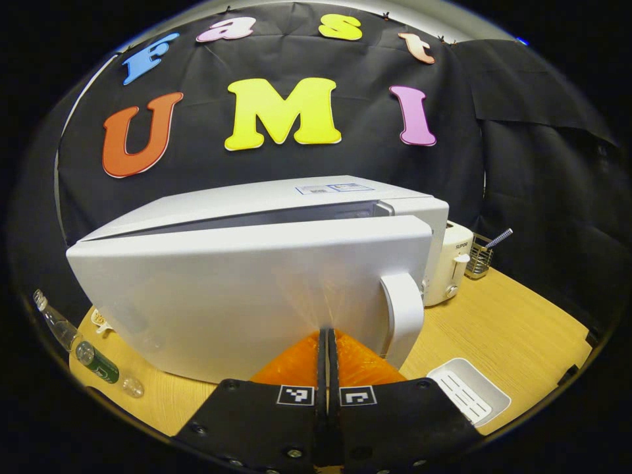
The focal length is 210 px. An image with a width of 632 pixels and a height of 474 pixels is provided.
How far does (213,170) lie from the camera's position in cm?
52.6

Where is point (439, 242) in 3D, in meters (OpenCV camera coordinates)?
(0.130, 0.006, 0.194)

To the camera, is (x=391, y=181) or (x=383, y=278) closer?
(x=383, y=278)

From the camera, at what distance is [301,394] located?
2.35 inches

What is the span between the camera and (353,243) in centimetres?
11.5

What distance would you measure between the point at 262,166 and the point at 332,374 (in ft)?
1.964

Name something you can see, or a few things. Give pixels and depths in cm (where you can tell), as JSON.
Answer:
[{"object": "white tray", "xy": [469, 398]}, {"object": "snack dish", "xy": [99, 320]}, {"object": "white microwave", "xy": [282, 197]}, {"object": "door handle", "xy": [403, 316], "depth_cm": 10.9}, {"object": "plastic bottle", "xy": [91, 358]}]

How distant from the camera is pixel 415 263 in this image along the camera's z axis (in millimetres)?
126

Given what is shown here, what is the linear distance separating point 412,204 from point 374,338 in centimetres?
13.6

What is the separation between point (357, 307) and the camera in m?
0.132

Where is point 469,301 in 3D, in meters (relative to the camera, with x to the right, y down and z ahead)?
(0.314, 0.153, 0.331)

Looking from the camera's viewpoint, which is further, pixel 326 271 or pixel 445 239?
pixel 445 239

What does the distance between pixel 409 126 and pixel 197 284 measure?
2.621 ft

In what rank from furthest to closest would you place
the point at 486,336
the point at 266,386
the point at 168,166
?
1. the point at 168,166
2. the point at 486,336
3. the point at 266,386

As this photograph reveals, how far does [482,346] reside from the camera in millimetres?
216

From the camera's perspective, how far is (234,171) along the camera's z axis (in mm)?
548

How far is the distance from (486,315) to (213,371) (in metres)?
0.454

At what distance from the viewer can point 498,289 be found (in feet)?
1.120
